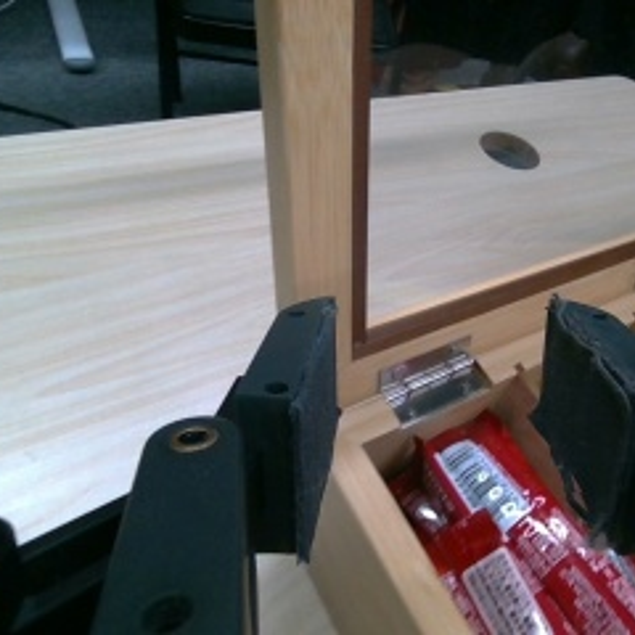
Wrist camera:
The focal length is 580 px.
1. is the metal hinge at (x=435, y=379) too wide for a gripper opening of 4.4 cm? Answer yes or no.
no
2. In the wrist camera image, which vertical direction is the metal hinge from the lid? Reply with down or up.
down
